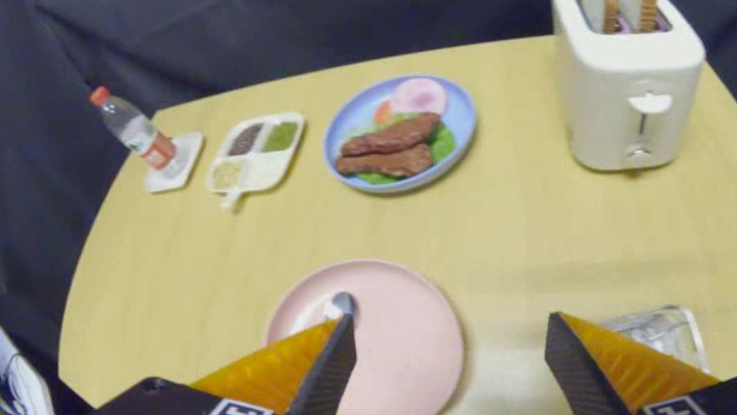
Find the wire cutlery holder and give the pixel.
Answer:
(667,326)

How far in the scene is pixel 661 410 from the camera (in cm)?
5.7

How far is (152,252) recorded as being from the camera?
22.06 inches

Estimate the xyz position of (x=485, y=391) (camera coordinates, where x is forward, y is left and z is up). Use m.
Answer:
(0.298, -0.090, -0.192)

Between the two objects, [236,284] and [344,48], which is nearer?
[236,284]

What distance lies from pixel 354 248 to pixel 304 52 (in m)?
0.519

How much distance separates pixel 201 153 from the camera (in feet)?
2.136

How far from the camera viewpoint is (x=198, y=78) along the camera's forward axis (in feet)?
2.696

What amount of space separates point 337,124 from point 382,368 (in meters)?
0.357

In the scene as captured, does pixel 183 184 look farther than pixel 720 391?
Yes

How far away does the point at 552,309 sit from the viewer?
0.318m

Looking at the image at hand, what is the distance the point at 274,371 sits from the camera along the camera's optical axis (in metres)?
0.108

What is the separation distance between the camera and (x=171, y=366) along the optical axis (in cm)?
43.1

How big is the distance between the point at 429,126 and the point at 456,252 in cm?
17.9

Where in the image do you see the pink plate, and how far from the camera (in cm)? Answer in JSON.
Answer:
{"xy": [400, 336], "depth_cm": 35.3}

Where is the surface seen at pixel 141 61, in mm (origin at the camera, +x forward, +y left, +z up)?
(786, 604, 375)

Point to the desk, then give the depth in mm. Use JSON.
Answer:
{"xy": [521, 221], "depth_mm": 381}

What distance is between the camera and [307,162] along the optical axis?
0.538 metres

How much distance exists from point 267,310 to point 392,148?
0.868ft

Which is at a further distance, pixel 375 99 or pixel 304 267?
pixel 375 99
